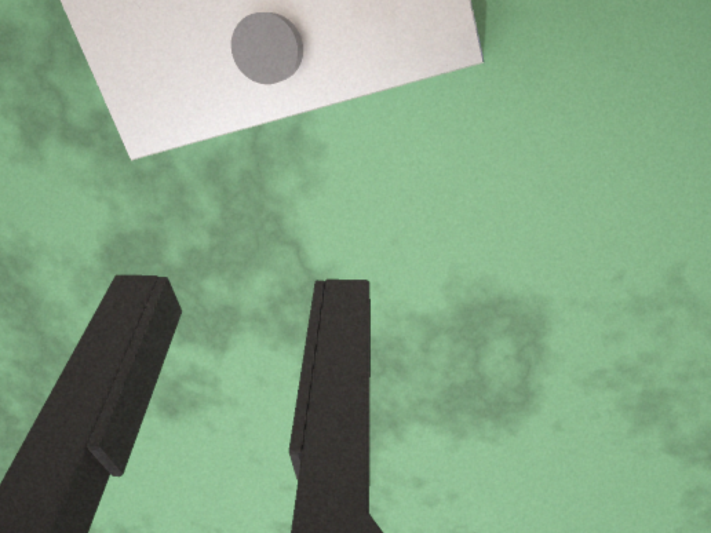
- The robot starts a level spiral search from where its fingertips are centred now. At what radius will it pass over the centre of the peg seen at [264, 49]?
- approximately 5.2 centimetres
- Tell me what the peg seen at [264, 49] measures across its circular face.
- approximately 2.1 centimetres
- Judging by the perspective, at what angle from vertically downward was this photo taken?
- approximately 28 deg
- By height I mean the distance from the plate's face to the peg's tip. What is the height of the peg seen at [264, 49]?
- approximately 0.6 centimetres
